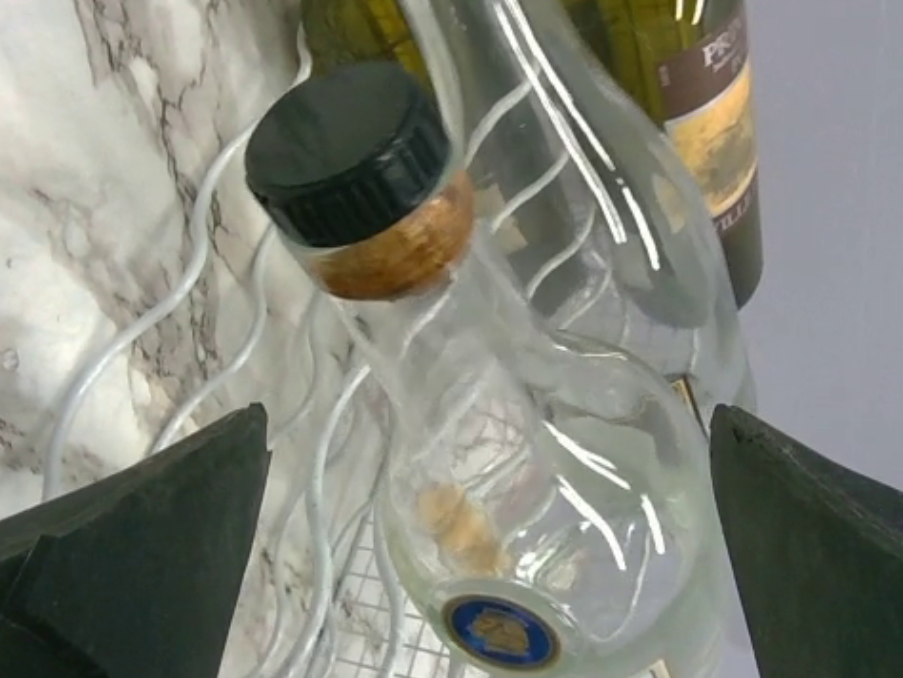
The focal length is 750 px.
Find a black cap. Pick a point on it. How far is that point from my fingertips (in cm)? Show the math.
Where the fingertips would meet: pixel (487, 425), depth ≈ 14.9 cm
Black cap: pixel (343, 159), depth ≈ 9.8 cm
Forward = object depth − fingertip depth = 9.8 − 14.9 = -5.1 cm
Right of the fingertips ≈ -1.7 cm
Down from the fingertips ≈ -4.2 cm
Total distance = √(forward² + right² + down²) = √((-5.1)² + (-1.7)² + (-4.2)²) = 6.8 cm
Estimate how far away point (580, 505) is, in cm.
16.8
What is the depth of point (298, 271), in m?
0.324
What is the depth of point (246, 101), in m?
0.293
